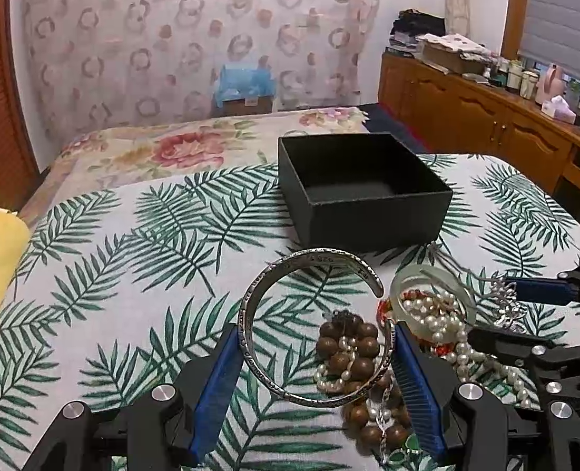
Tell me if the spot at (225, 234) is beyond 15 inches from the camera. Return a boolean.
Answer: False
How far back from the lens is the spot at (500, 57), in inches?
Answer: Roughly 54.8 inches.
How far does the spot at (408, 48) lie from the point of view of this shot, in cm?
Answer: 179.9 centimetres.
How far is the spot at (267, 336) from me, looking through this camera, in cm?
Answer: 20.9 centimetres or so.
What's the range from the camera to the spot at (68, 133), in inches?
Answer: I'd say 67.5 inches.
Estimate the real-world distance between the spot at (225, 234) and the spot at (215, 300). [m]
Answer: About 0.075 metres apart.
